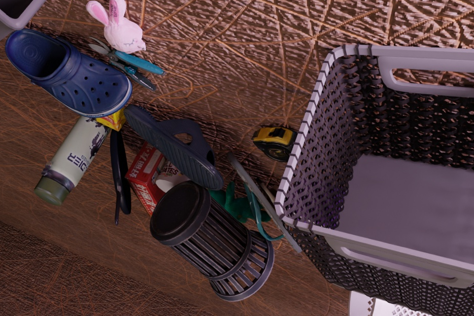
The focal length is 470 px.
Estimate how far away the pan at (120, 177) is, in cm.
97.2
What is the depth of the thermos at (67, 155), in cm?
100.4
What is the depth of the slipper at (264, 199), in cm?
95.8
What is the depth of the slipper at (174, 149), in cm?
90.7
